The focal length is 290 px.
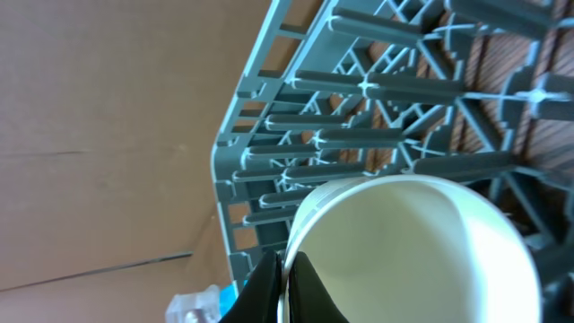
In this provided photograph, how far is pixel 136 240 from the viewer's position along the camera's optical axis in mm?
788

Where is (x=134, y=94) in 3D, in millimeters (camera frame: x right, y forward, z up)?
(-187, 362, 82)

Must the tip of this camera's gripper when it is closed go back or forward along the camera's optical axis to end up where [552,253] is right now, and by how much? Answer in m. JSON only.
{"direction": "forward", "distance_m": 0.054}

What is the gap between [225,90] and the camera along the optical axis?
0.41m

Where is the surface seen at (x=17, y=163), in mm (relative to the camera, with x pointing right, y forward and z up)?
(-371, 400, -5)

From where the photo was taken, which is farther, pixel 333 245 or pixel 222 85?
pixel 222 85

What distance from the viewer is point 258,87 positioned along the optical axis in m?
0.29

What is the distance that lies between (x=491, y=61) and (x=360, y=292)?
0.522 feet

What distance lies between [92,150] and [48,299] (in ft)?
2.76

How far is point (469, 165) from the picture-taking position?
6.14 inches

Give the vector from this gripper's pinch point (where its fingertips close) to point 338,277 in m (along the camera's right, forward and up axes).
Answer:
(0.025, 0.040, -0.020)

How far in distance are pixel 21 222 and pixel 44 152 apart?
0.774 feet

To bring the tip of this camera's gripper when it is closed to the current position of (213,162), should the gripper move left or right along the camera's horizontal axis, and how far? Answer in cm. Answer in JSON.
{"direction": "left", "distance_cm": 9.3}

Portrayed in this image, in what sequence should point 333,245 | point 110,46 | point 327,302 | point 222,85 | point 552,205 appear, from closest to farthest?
point 327,302 → point 333,245 → point 552,205 → point 110,46 → point 222,85

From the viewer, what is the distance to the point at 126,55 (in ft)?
1.03

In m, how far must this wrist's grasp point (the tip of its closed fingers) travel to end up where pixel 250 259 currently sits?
0.28

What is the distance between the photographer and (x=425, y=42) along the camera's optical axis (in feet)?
0.69

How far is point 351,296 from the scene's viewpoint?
133 mm

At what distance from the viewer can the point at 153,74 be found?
1.137ft

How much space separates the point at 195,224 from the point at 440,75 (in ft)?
2.45

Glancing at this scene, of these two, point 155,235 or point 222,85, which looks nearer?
point 222,85

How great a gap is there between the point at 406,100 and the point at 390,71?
0.248 ft

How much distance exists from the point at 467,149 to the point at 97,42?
346 mm

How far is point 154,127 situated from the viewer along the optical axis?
1.391 feet

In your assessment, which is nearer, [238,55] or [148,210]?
[238,55]

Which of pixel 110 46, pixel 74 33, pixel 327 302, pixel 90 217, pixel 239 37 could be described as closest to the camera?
pixel 327 302

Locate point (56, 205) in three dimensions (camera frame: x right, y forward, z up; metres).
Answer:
(-0.410, 0.518, -0.082)
